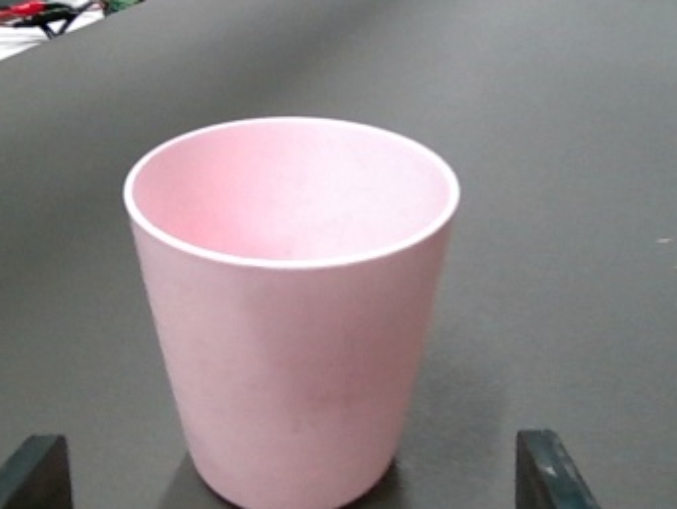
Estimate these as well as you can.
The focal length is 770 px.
Range to point (624, 306)?
A. 0.278 m
B. 0.441 m
C. 1.110 m
D. 0.700 m
A
Range to point (383, 42)?
A. 2.033 m
B. 0.571 m
C. 1.077 m
D. 3.838 m
B
Range to point (563, 397)?
A. 0.235 m
B. 0.931 m
C. 0.468 m
A
Range to point (0, 480)?
A. 0.135 m
B. 0.091 m
C. 0.200 m
D. 0.062 m
A
Range to point (454, 111)?
A. 0.447 m
B. 1.871 m
C. 0.914 m
D. 3.827 m
A
Range to point (431, 79)?
A. 0.498 m
B. 0.257 m
C. 0.133 m
D. 0.964 m
A
Can you measure point (454, 111) to point (431, 79)?
A. 0.111 m
B. 0.060 m
B
